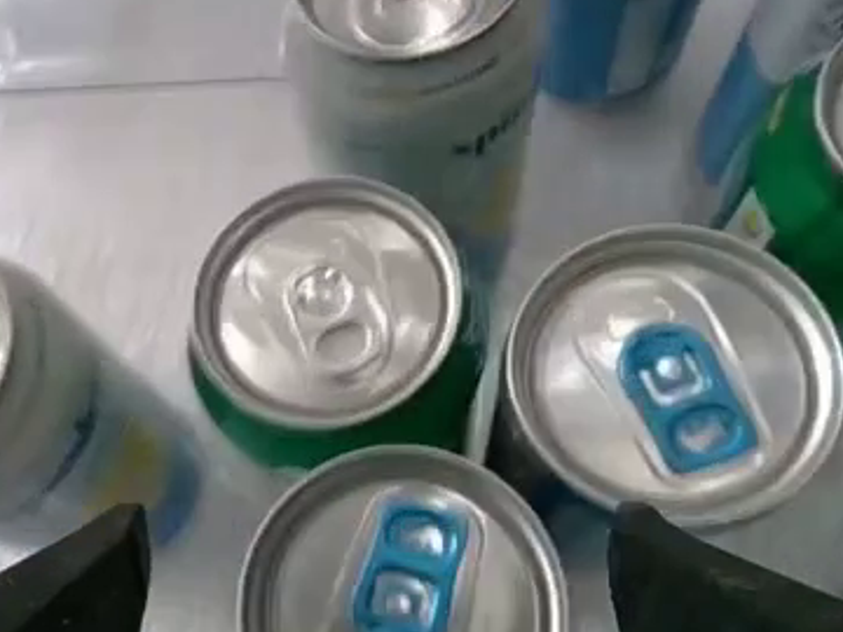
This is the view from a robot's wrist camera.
Operator: How much lateral travel brings the tool tip in line with the silver-and-blue can near (621, 24)?
A: right: 3.6 in B: left: 3.6 in
Robot: A
Operator: sideways move needed to align with the green can near (336, 345) in inches?
Robot: left: 0.2 in
Operator: Would the hand remain short of the silver-and-blue can near (621, 24) following a 3 in forward move along its axis?
A: No B: Yes
Robot: B
Operator: What lateral and vertical jog brings the TCP onto the line toward the silver-topped can near (403, 593) in inches?
Robot: right: 0.2 in; down: 0.5 in
Operator: depth from camera for the silver-topped can near (403, 593)
A: 4.8 in B: 3.1 in
Robot: A
Operator: How far ahead of the fingertips is the green can near (336, 345), measured along the gripper's pointing direction?
A: 1.9 in B: 3.6 in
Robot: A
